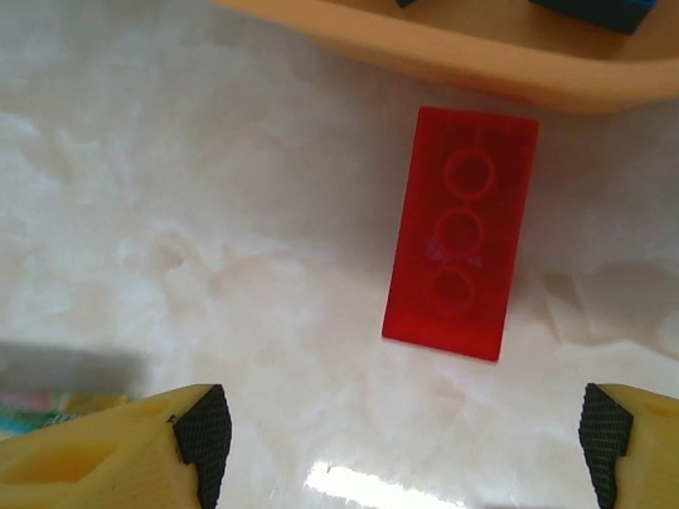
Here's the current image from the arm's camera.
| width (the red lego) | 3 centimetres |
| d(the orange container seen at (x=504, y=53), the red lego seen at (x=460, y=232)) | 6 centimetres |
| the counter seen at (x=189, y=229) depth estimate | 17 centimetres |
| the red lego real-world length | 6 centimetres |
